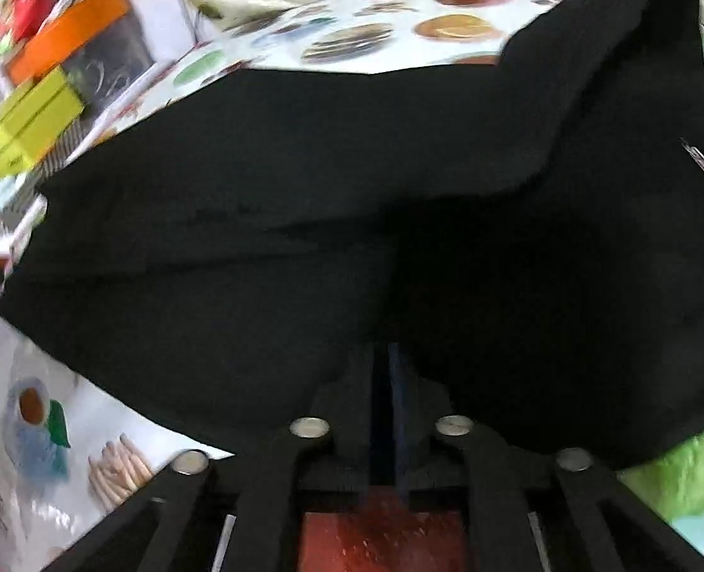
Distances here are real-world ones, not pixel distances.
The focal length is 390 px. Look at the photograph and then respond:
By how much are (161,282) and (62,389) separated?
0.104 metres

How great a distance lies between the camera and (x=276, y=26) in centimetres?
45.2

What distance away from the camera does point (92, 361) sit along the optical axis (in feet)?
0.606

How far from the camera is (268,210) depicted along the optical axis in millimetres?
186

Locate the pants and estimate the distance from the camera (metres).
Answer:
(315, 208), 0.174 metres

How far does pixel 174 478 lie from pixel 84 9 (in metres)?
0.770

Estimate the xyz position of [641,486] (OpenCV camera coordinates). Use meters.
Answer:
(0.086, 0.065, 0.083)

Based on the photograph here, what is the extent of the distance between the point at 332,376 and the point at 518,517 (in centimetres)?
9.1

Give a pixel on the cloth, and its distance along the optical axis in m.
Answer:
(242, 323), 0.163 m

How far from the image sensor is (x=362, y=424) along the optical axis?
0.083m

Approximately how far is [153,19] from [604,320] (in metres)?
0.854

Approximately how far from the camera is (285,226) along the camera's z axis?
178mm

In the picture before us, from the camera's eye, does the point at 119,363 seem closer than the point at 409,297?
No

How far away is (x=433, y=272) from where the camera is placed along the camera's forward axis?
0.475ft

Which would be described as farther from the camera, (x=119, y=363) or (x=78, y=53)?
(x=78, y=53)

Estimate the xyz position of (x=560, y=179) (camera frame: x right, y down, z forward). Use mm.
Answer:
(88, -44, 143)

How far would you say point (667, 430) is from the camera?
84 mm

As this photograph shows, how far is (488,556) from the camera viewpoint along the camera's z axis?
0.047 m

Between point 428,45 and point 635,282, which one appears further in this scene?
point 428,45
